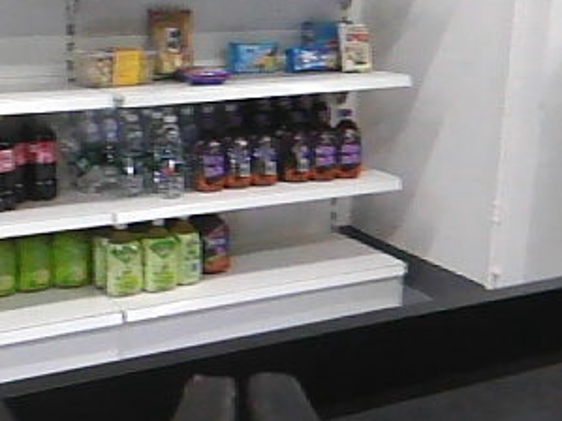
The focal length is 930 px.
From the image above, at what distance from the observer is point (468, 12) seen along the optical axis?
2.642 m

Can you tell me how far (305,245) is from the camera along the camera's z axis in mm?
2934

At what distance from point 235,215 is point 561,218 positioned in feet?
3.152

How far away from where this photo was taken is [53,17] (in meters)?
2.511

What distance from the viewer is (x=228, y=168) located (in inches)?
100.22

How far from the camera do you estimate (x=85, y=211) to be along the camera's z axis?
239.0 centimetres

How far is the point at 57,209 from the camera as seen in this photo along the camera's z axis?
7.891 feet

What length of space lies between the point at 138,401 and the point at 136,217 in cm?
170.5

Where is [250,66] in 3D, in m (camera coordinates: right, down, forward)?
(-0.087, -0.422, 2.735)

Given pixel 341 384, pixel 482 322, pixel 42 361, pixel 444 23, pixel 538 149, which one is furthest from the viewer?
pixel 444 23

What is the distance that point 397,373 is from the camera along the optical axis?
2.718 feet

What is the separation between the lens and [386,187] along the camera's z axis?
2.710 metres

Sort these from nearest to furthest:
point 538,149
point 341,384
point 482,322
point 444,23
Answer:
point 341,384, point 482,322, point 538,149, point 444,23

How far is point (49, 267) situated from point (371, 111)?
47.47 inches

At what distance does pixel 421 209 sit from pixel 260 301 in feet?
2.258

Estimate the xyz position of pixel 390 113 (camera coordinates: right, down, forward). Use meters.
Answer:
(0.352, -0.312, 3.032)

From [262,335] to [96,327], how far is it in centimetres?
166.4

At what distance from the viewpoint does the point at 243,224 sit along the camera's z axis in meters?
2.942

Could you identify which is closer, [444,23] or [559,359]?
[559,359]

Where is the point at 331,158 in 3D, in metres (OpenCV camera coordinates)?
(0.145, -0.146, 2.656)

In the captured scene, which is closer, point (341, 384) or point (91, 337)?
point (341, 384)

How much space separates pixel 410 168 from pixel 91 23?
1.089m

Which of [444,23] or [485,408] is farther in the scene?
[444,23]
